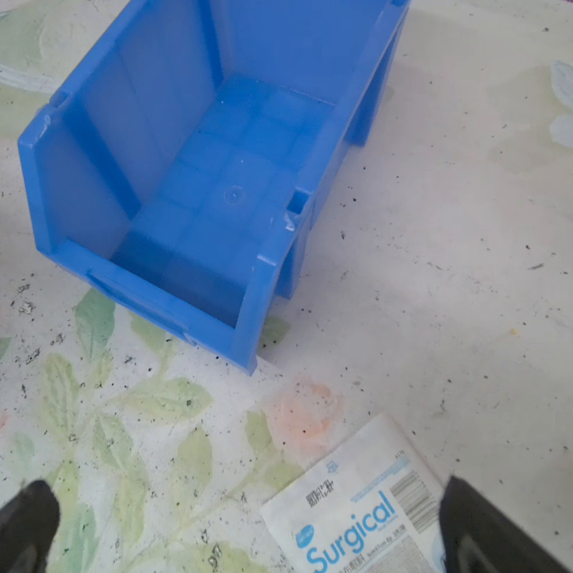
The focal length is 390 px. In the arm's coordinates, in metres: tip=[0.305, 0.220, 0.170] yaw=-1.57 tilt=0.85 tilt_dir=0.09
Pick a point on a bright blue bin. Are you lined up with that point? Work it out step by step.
Bright blue bin: pixel (184, 146)
Spot straight below the gripper: (269, 463)
Error right in the picture: about -0.065 m
Error up in the picture: about 0.229 m
Picture right, in the arm's axes = (cos(yaw), sin(yaw)) = (cos(-1.57), sin(-1.57)) = (0.001, -1.000)
Picture up, in the arm's axes = (-sin(yaw), cos(yaw)) = (1.000, 0.001)
Move = error right * picture right + error up * picture up = -0.065 * (0.001, -1.000) + 0.229 * (1.000, 0.001) = (0.229, 0.065) m
New position = tip + move = (0.305, 0.220) + (0.229, 0.065) = (0.534, 0.285) m
Distance to move = sqrt(0.229^2 + 0.065^2) = 0.238 m
Lined up (within 0.02 m)? 0.238 >= 0.02, so no
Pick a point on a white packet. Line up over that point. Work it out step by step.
White packet: pixel (351, 520)
Spot straight below the gripper: (269, 463)
Error right in the picture: about 0.047 m
Error up in the picture: about -0.028 m
Picture right, in the arm's axes = (cos(yaw), sin(yaw)) = (cos(-1.57), sin(-1.57)) = (0.001, -1.000)
Picture up, in the arm's axes = (-sin(yaw), cos(yaw)) = (1.000, 0.001)
Move = error right * picture right + error up * picture up = 0.047 * (0.001, -1.000) + (-0.028) * (1.000, 0.001) = (-0.028, -0.047) m
New position = tip + move = (0.305, 0.220) + (-0.028, -0.047) = (0.277, 0.173) m
Distance to move = sqrt((-0.028)^2 + (-0.047)^2) = 0.055 m
Lined up before the move (within 0.02 m)? 0.055 >= 0.02, so no
